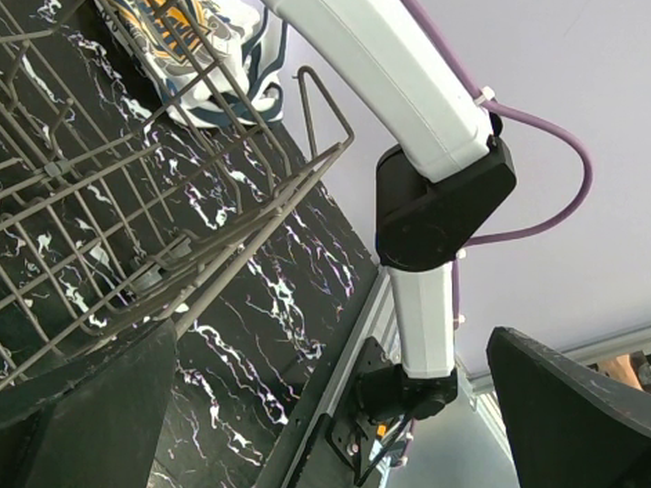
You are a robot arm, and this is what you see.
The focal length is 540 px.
- how far r the fingers from the dish rack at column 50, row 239
I need it in meters.
- 0.373 meters
